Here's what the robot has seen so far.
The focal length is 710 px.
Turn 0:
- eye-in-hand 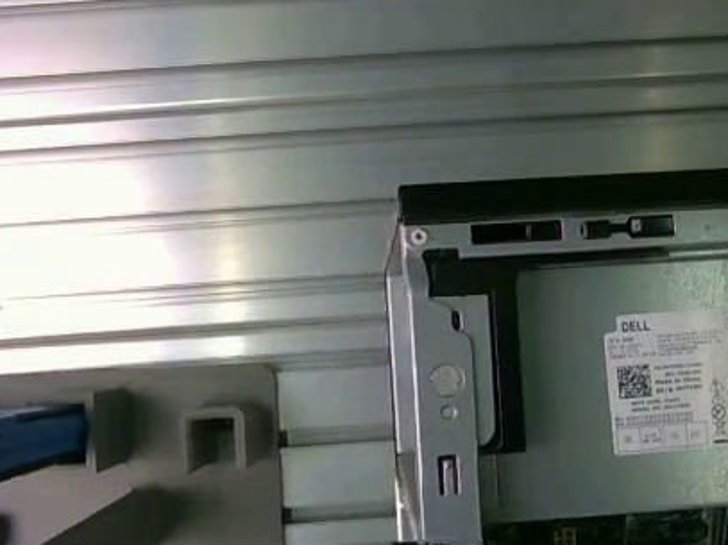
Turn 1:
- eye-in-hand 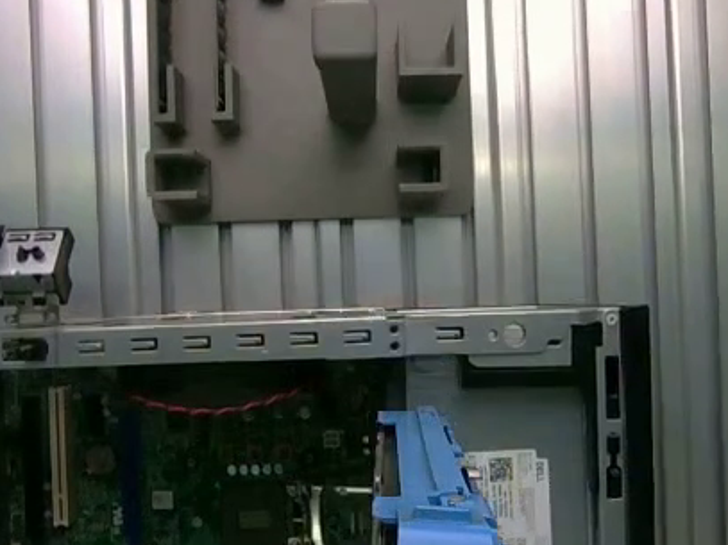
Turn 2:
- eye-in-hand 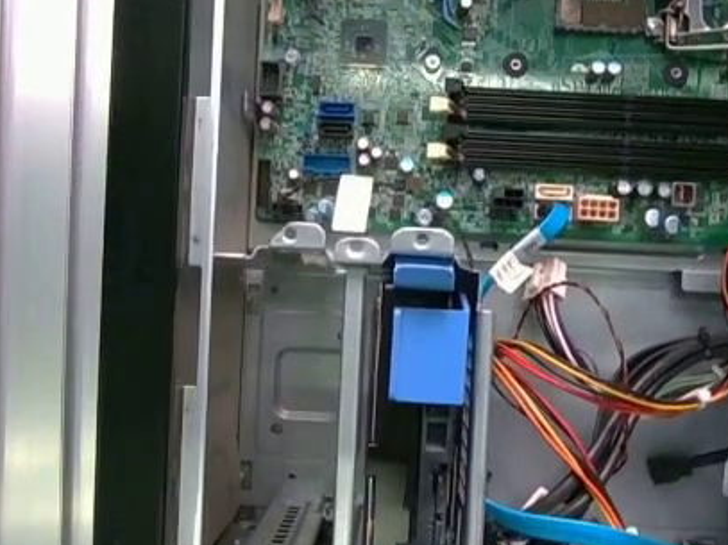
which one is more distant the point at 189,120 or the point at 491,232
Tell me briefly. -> The farther one is the point at 491,232.
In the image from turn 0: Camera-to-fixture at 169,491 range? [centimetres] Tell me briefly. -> The fixture at 169,491 sits about 35.9 cm away.
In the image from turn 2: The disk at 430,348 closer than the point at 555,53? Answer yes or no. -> yes
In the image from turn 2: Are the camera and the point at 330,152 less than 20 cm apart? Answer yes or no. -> no
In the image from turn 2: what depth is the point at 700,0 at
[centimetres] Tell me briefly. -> 32.2 cm from the camera.
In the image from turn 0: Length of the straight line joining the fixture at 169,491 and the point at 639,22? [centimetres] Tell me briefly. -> The distance is about 35.6 cm.
